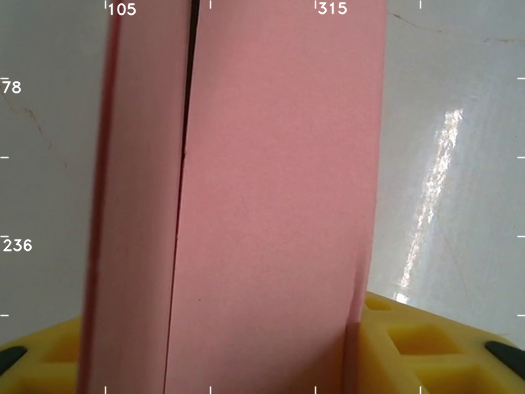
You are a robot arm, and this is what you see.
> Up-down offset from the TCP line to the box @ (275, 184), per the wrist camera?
Up by 1.6 in
